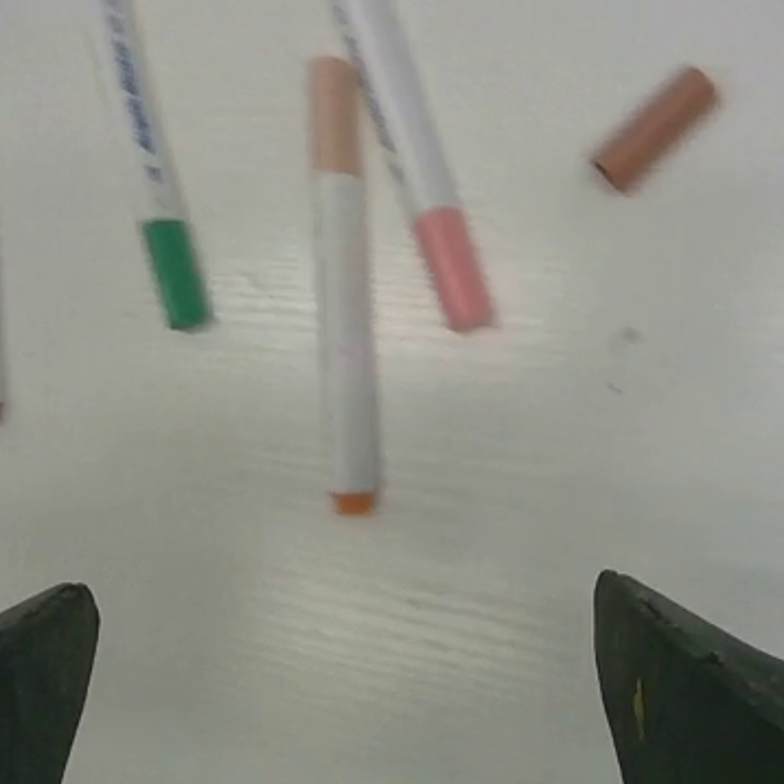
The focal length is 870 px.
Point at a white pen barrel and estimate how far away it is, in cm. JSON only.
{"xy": [364, 12], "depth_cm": 22.5}
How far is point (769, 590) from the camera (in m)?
0.214
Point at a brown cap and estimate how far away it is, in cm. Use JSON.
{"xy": [686, 99], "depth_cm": 20.3}
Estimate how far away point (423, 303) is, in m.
0.234
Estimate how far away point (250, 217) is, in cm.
24.6
